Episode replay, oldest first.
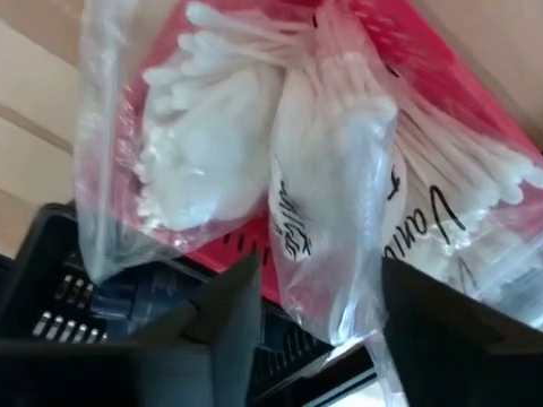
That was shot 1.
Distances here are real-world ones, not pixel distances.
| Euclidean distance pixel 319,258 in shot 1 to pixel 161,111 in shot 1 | 6.2 cm. |
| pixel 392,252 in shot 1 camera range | 14.4 cm. |
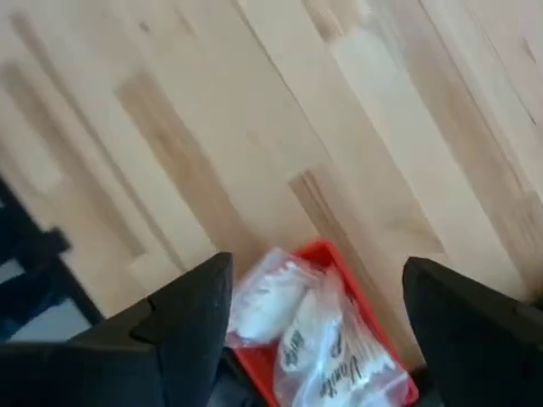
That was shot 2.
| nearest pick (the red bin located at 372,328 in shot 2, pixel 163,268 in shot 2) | The red bin located at 372,328 in shot 2. |
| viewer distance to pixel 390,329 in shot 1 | 9.0 cm. |
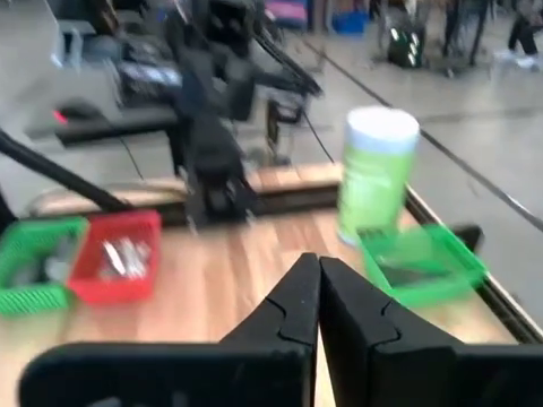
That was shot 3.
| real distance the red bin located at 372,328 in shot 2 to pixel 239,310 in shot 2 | 10.6 cm. |
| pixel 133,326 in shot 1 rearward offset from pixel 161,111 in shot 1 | 7.3 cm. |
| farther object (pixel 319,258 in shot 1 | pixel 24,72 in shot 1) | Pixel 24,72 in shot 1. |
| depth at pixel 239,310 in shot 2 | 28.1 cm. |
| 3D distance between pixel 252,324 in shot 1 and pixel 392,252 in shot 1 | 7.6 cm. |
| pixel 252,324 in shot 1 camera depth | 8.9 cm. |
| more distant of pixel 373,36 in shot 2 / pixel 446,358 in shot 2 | Pixel 373,36 in shot 2. |
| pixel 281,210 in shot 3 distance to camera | 70.8 cm. |
